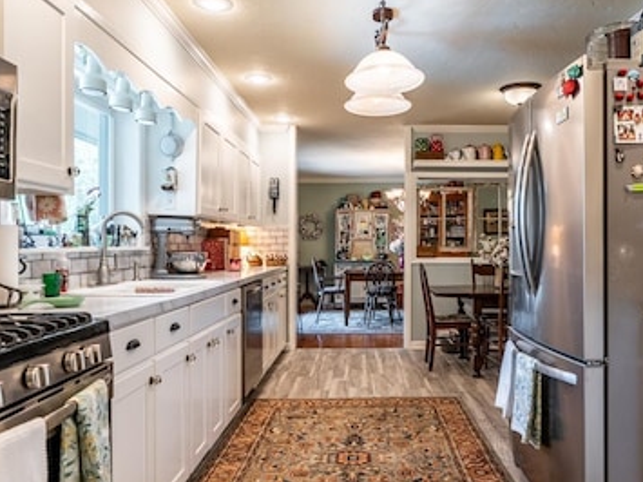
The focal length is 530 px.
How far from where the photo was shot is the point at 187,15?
3.15m

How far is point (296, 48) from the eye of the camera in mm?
3564

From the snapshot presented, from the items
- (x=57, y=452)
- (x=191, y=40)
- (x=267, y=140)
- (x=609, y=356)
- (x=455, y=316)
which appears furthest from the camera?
(x=267, y=140)

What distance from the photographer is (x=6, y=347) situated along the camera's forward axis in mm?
1104

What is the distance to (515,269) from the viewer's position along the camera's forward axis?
244cm

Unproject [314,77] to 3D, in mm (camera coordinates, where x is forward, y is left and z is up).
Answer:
(4169, 37, 1278)

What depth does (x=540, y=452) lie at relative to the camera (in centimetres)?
208

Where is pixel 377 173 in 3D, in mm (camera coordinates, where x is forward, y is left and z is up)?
(9346, -1036, 1204)

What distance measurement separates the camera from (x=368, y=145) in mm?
6862

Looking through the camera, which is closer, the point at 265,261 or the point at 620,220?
the point at 620,220

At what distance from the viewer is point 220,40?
3522 mm

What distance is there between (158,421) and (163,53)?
2.08 metres

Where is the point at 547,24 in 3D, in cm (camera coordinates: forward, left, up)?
(305, -136, 129)

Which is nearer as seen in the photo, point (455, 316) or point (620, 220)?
point (620, 220)

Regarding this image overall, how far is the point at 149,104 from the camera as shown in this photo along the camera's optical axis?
320 cm

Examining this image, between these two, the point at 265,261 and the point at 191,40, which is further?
the point at 265,261

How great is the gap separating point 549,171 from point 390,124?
3870 mm

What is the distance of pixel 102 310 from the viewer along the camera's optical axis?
1.78 m

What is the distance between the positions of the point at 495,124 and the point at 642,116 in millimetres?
4204

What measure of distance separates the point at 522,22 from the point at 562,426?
2.32 m

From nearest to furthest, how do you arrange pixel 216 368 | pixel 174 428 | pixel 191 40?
pixel 174 428
pixel 216 368
pixel 191 40

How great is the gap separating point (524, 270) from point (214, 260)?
9.25 ft

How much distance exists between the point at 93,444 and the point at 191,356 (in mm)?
1059
